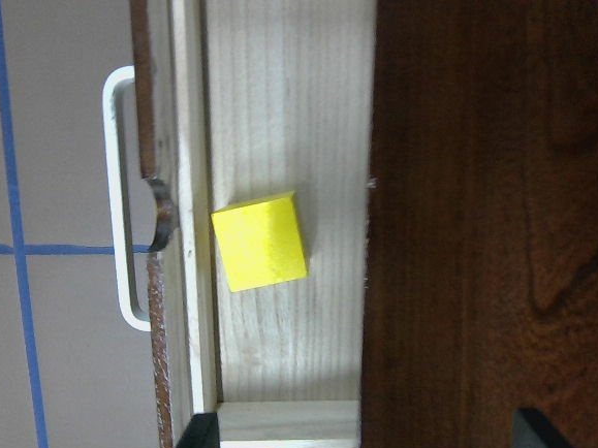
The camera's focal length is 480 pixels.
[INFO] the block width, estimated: 50 mm.
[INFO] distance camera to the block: 289 mm.
